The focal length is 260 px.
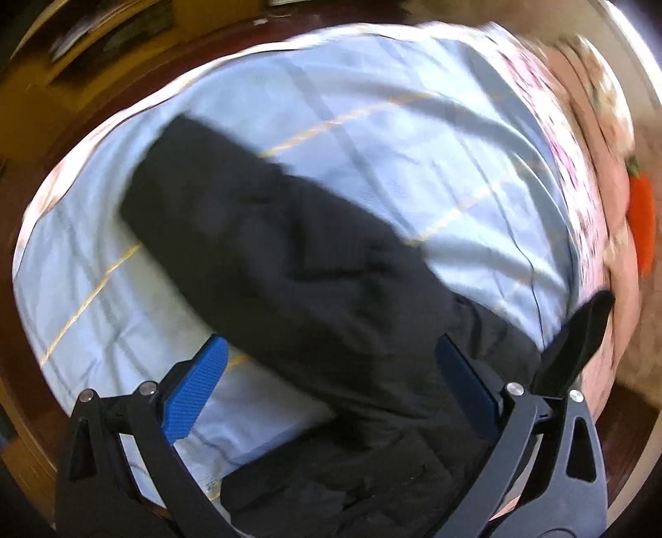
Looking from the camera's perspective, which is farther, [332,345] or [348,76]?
[348,76]

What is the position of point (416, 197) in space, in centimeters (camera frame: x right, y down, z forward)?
(8.3, -6.4, 23.1)

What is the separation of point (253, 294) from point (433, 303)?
144 mm

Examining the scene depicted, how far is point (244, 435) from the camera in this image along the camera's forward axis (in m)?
0.213

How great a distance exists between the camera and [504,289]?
10.35 inches

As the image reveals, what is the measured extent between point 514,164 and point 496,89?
13.3cm

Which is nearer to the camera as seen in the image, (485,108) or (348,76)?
(348,76)

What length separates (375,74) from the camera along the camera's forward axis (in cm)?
21.7

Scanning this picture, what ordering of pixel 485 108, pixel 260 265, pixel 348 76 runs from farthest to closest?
1. pixel 485 108
2. pixel 348 76
3. pixel 260 265

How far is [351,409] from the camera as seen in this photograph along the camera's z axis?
0.633 ft

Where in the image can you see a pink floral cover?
[567,173]

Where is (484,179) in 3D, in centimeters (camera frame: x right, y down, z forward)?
(18.7, -10.3, 25.6)

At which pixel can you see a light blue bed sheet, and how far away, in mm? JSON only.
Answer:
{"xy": [372, 123], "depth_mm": 220}

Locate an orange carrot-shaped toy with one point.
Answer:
[644, 219]

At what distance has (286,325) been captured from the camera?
7.22 inches

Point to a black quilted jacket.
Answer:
[315, 281]

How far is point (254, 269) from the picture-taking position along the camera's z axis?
18.0 centimetres

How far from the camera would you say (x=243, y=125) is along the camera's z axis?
19.2 centimetres

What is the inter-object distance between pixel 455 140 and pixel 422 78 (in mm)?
89

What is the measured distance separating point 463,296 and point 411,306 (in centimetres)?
9.9

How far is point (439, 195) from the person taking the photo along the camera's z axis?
238mm
